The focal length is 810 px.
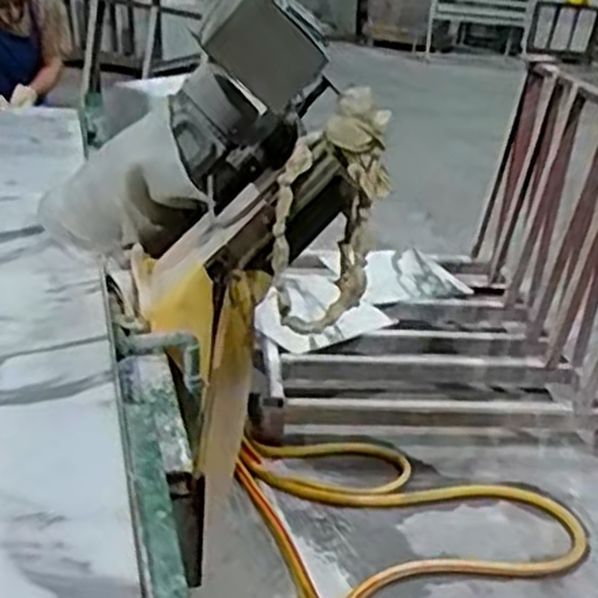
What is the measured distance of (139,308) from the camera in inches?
56.47

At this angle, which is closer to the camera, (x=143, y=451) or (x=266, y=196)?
(x=143, y=451)

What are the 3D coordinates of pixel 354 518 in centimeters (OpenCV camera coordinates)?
(14.3, 56.1, 205.2)

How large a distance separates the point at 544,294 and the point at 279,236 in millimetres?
1597

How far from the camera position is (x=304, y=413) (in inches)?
88.56

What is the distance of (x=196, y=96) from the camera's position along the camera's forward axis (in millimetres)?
1486

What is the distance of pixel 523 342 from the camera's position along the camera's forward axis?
266.9 cm

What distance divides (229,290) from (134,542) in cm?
64.5

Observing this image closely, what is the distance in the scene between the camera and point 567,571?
192.7 centimetres

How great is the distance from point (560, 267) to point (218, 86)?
1487 millimetres

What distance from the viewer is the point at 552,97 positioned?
2.780m

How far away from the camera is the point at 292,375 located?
2480 millimetres

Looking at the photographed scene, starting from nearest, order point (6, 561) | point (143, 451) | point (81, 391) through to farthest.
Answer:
point (6, 561) → point (143, 451) → point (81, 391)

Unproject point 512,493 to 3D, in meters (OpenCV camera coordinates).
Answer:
(0.587, 0.534, 2.188)

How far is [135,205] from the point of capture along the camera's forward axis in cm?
149.8

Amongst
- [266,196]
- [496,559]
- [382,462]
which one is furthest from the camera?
[382,462]

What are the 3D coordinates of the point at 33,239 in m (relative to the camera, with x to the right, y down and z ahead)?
(-0.502, -0.112, 1.573)

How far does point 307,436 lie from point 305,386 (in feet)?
0.933

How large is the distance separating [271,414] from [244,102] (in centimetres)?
91.5

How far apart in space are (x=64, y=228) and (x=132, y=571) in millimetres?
925

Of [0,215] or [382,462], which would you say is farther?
[382,462]

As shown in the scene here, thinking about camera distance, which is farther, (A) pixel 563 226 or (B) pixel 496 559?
(A) pixel 563 226

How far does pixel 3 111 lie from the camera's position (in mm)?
2379
